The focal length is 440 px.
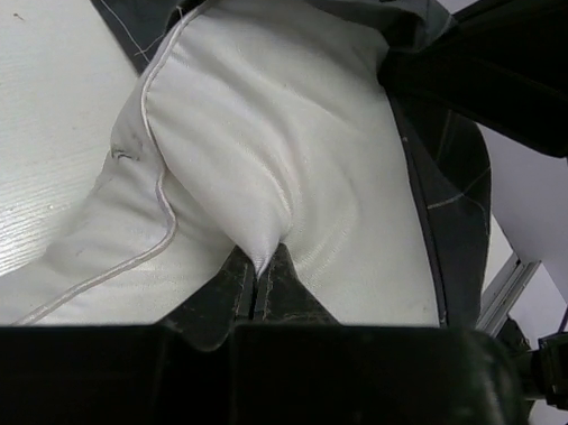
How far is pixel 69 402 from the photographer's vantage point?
0.104 ft

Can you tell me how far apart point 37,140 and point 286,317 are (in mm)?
353

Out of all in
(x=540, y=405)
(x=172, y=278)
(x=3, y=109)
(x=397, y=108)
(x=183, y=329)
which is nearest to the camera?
(x=183, y=329)

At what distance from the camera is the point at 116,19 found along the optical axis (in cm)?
43.7

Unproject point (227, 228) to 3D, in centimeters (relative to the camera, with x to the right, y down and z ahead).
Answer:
(-1.8, 0.5, 13.8)

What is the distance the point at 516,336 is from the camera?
0.676 metres

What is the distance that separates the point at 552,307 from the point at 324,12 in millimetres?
801

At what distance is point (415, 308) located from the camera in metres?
0.178

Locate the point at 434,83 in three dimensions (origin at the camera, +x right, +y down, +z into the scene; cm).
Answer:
(6.2, -5.3, 18.0)

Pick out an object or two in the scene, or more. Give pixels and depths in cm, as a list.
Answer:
- pillow [267,142]: 15.2 cm

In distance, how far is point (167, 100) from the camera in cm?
16.1

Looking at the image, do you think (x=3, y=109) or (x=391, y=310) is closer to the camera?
(x=391, y=310)

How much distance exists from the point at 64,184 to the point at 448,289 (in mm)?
311

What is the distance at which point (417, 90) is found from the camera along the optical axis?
0.185 m

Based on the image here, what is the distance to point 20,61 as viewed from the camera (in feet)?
1.223

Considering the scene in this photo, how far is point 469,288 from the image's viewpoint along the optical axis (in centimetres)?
20.0

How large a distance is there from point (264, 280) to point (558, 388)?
566 mm

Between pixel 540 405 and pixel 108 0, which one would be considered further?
pixel 540 405
